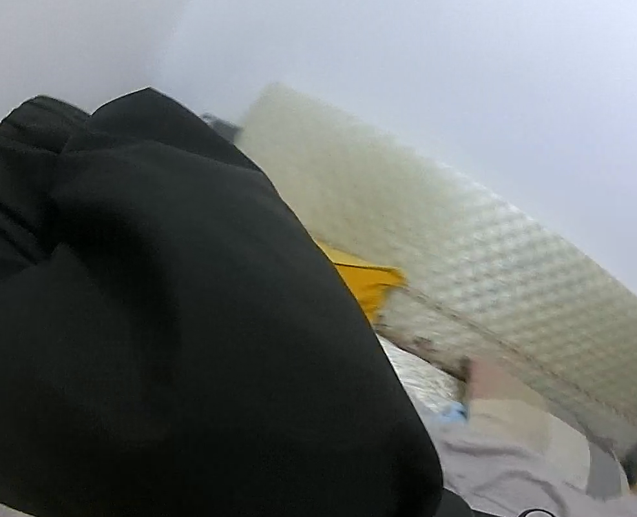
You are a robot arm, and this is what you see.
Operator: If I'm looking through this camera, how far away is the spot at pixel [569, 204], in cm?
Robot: 102
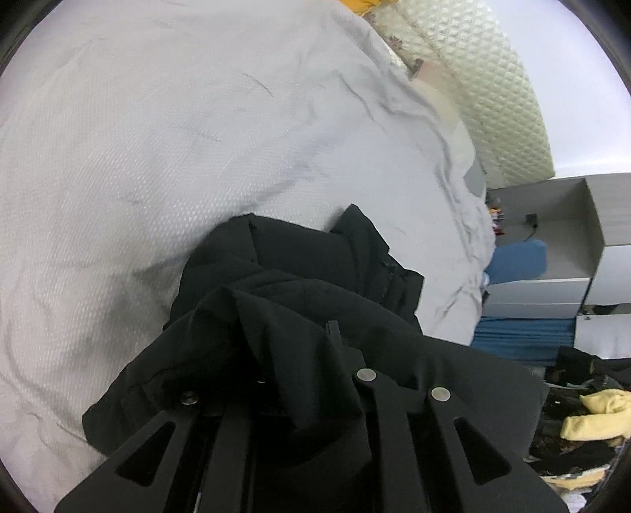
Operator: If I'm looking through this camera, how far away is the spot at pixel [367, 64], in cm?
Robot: 39
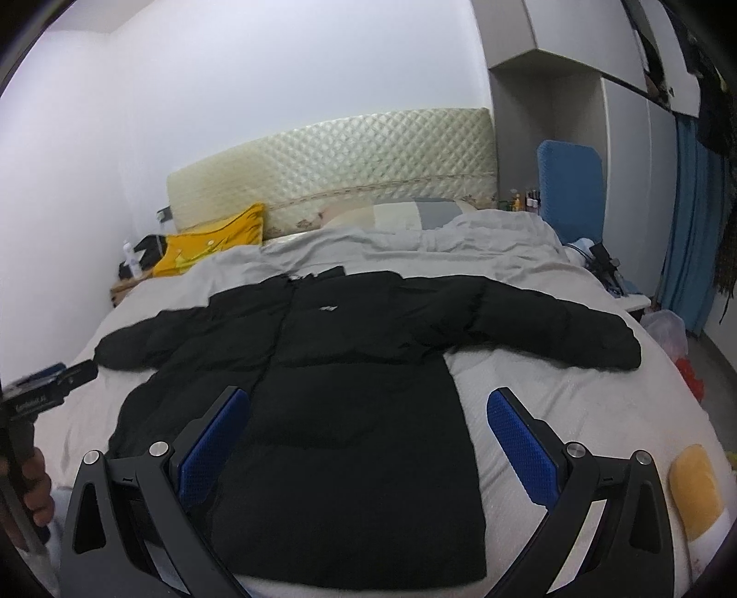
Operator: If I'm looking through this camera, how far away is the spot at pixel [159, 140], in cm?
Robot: 110
